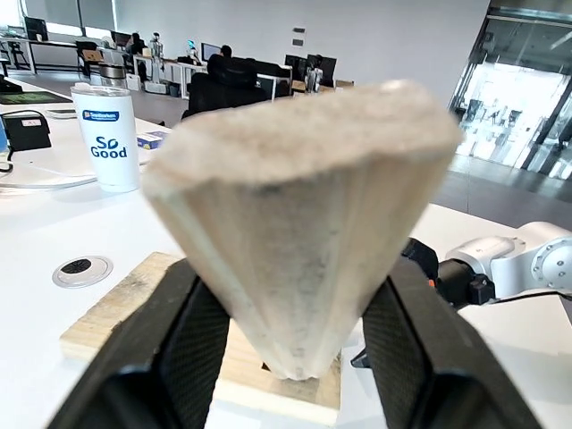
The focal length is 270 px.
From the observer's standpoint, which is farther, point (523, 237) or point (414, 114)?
point (523, 237)

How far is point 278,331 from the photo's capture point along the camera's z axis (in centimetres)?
8.0

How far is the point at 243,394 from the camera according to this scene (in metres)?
0.210

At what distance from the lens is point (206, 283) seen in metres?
0.069

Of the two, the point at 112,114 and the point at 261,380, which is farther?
the point at 112,114

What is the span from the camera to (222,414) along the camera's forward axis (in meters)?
0.209

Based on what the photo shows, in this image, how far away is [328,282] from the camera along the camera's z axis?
0.204 ft

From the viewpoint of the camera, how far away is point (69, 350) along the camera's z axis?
23.0 cm

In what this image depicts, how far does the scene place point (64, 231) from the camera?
38.2 cm

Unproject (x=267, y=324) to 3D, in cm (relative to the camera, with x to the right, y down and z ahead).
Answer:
(-0.7, 2.6, 7.7)

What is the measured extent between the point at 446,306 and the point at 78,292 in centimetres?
35.8

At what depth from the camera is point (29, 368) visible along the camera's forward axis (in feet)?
0.722

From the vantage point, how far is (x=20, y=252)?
0.335 meters

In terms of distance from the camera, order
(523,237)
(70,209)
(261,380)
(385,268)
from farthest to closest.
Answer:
(70,209), (523,237), (261,380), (385,268)

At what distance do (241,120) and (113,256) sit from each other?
38.0 cm

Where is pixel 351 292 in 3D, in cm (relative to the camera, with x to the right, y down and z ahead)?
(1.5, 1.5, 6.8)

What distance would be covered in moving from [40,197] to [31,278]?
0.225 m

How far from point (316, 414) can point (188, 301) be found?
0.626 ft

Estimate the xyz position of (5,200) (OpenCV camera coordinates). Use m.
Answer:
(-0.461, -0.054, 0.431)

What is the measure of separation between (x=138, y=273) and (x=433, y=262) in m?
0.308

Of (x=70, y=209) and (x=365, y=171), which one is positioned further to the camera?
(x=70, y=209)

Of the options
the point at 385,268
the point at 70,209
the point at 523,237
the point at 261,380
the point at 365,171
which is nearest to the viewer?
the point at 365,171

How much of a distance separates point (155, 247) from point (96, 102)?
25.1 cm
